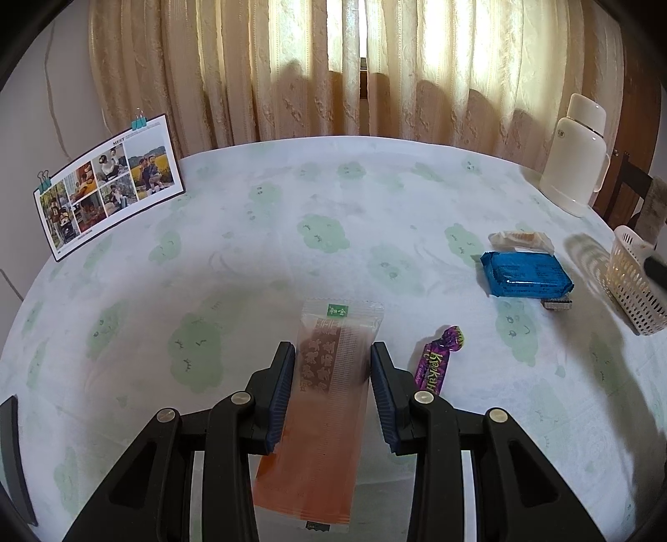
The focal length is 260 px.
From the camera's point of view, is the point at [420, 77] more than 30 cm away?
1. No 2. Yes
2.
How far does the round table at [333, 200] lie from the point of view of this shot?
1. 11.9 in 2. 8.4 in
1.
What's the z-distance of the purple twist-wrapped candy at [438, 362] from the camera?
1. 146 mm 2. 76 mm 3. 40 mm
1.
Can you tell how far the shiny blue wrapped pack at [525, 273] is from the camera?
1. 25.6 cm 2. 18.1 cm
2.
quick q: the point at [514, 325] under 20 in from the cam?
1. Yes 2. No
1.
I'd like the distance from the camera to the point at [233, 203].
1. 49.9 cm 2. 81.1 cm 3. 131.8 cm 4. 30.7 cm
4.
